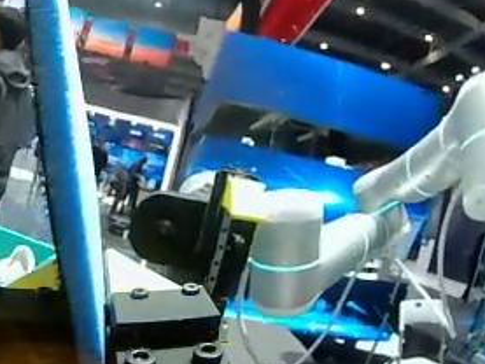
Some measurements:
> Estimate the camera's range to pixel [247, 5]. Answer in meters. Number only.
5.566
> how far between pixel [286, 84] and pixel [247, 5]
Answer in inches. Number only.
138.7
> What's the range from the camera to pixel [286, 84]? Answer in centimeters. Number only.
272.4
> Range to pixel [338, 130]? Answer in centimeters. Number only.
285.2
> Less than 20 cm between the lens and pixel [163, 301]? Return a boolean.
true
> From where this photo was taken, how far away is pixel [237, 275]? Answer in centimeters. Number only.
32.8
